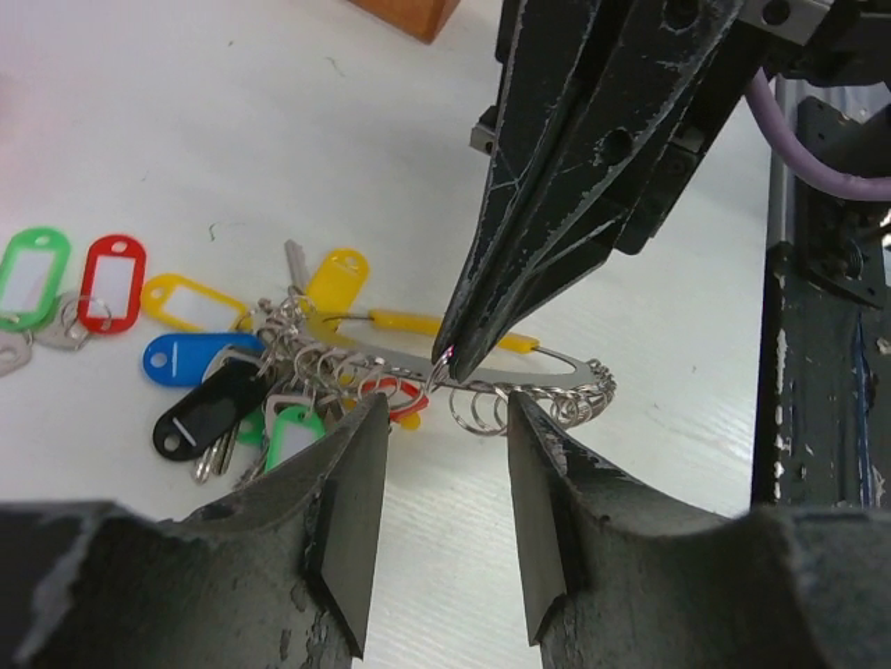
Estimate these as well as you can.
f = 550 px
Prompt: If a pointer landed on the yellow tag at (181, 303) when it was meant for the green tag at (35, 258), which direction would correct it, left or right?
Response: left

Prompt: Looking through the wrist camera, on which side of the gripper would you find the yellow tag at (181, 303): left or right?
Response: left

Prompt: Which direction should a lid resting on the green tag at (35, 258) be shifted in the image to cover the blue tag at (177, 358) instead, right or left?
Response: right

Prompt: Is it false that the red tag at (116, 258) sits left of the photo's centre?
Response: no

